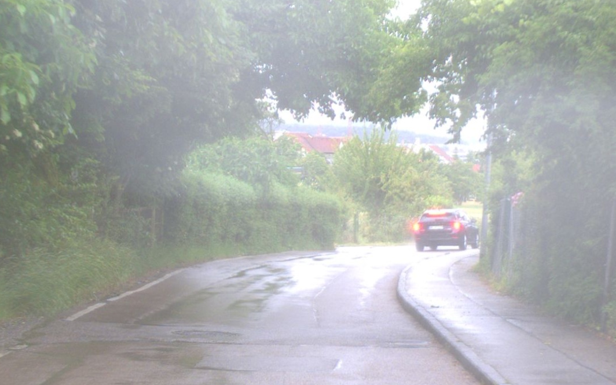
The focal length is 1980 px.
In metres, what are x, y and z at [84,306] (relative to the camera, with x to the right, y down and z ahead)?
(-2.79, 1.42, 24.79)

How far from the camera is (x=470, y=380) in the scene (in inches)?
728

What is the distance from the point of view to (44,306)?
23.1m

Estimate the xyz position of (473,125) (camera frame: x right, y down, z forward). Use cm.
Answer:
(185, -75, 2213)

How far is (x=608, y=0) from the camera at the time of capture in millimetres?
22998

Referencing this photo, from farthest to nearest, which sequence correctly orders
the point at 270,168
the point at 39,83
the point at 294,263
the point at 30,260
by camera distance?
the point at 294,263 > the point at 270,168 > the point at 30,260 > the point at 39,83

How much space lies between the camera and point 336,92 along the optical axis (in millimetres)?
41624

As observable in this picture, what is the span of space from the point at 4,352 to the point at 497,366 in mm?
5089

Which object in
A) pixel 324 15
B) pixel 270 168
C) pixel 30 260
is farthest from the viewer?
pixel 270 168

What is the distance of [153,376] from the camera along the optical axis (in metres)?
18.1

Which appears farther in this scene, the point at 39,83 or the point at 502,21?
the point at 502,21

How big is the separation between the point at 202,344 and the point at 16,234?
3.11 metres

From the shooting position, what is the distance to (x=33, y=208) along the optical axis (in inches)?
945

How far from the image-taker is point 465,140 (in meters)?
26.2

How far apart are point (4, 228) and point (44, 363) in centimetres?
515

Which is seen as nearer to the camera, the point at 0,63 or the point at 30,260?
the point at 0,63

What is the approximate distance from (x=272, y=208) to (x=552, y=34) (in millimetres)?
29511

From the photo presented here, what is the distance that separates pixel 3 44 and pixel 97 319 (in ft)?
24.4

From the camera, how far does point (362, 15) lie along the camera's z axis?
37.9 m

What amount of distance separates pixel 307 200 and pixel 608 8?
122ft

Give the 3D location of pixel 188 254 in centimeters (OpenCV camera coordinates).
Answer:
(-270, 139, 4480)

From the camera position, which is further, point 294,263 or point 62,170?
point 294,263

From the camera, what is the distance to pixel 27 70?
18046 mm
